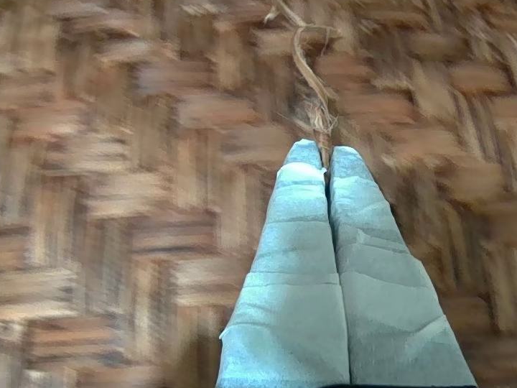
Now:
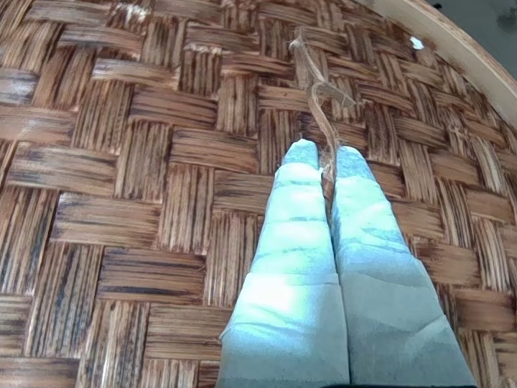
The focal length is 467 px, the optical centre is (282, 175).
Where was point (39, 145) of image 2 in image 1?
moved
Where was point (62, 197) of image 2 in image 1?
moved
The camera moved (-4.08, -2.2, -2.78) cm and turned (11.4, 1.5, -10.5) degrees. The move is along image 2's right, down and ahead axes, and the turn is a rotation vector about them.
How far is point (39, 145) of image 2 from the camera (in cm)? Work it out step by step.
Match in image 1: it moved, so can't triangulate
Estimated depth ≈ 12.1 cm
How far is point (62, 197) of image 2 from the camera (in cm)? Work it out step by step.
Match in image 1: it moved, so can't triangulate
Estimated depth ≈ 11.4 cm
